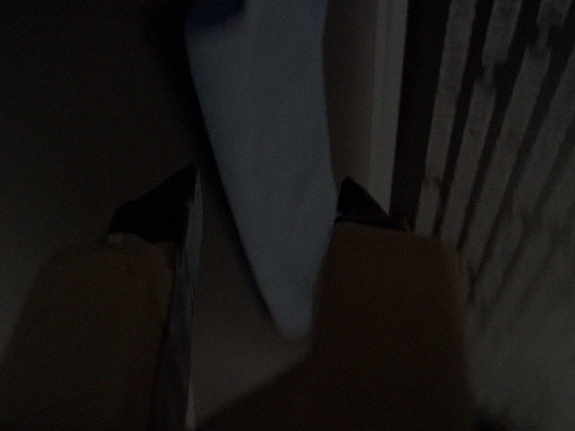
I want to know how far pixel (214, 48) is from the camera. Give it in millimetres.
207

